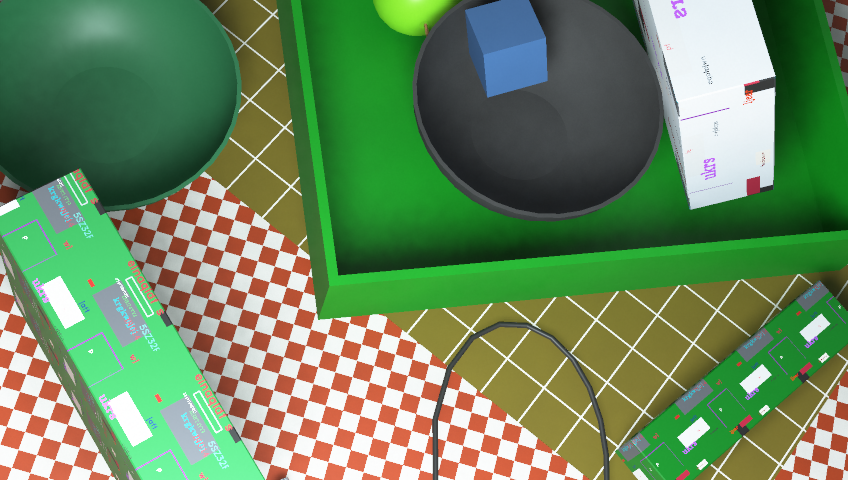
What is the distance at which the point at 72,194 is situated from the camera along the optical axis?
831 mm

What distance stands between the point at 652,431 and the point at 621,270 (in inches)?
4.47

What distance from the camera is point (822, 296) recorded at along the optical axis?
104.1 centimetres

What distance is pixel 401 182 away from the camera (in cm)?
105.5

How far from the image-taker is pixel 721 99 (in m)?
0.911

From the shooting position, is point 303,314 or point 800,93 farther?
point 800,93

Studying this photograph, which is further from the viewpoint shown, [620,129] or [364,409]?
[620,129]

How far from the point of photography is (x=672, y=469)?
97.6 cm

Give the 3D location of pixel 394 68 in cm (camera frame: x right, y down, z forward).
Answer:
(-2.2, -12.9, 108.7)

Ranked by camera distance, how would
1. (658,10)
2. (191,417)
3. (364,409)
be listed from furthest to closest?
1. (364,409)
2. (658,10)
3. (191,417)

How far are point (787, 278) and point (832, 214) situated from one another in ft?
0.193

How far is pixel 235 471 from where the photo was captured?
31.17 inches

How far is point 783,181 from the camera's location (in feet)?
3.640

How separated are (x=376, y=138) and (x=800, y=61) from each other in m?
0.336

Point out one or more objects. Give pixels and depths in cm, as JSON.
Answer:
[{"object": "bowl", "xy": [546, 125], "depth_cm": 108.7}]

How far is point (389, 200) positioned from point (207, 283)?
145 millimetres

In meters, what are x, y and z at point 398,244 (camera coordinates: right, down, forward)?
(-0.018, 0.003, 1.038)

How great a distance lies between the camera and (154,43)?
1.050m
